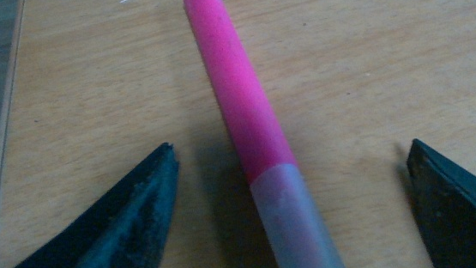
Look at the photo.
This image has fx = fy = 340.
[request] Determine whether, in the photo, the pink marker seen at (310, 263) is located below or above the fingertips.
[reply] Below
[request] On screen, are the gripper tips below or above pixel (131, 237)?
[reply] Above
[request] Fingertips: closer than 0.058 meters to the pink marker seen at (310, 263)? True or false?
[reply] True
